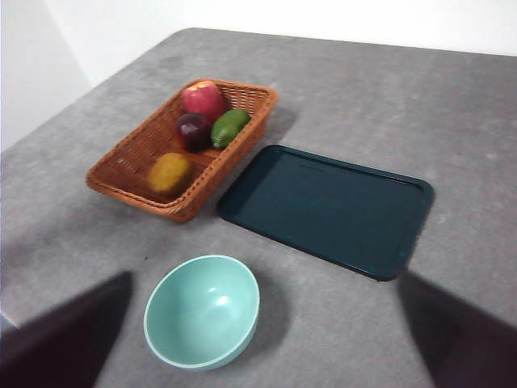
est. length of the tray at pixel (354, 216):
26 centimeters
